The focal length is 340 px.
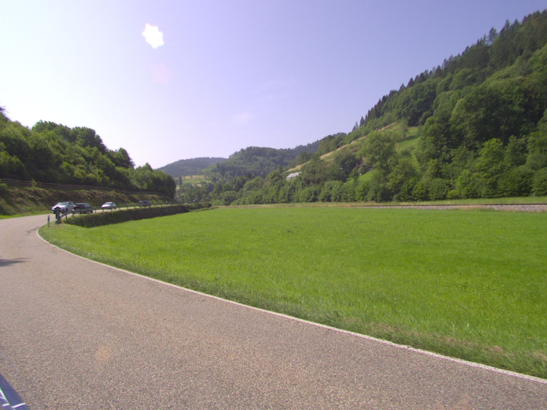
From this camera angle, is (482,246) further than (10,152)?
No

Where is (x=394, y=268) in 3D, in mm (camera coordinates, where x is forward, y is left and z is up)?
(14174, -4916, -2504)

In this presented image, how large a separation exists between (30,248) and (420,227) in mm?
25475

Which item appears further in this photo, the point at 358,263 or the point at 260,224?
the point at 260,224

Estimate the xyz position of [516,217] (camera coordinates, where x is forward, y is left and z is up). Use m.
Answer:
(29.22, -20.20, -1.00)

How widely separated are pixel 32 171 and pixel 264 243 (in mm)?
61707

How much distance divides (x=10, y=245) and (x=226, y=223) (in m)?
32.2

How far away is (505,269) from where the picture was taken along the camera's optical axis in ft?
41.8

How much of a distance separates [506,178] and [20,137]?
102183 millimetres

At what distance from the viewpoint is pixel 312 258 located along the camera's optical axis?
55.9ft

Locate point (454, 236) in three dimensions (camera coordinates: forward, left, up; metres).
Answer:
(21.43, -11.07, -1.89)

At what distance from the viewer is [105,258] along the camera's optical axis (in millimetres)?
10244

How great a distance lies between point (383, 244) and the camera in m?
20.2

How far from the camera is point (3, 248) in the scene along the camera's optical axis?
1291 cm

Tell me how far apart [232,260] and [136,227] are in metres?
38.1

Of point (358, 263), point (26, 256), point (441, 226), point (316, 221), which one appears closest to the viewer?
point (26, 256)

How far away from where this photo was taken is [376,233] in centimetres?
2578

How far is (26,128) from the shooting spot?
75181 mm

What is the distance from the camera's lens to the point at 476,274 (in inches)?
483

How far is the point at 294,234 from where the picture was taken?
27725 millimetres

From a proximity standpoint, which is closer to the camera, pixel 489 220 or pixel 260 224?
pixel 489 220

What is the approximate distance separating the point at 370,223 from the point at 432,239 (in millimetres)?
12542

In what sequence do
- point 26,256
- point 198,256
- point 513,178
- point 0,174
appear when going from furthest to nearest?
point 513,178
point 0,174
point 198,256
point 26,256
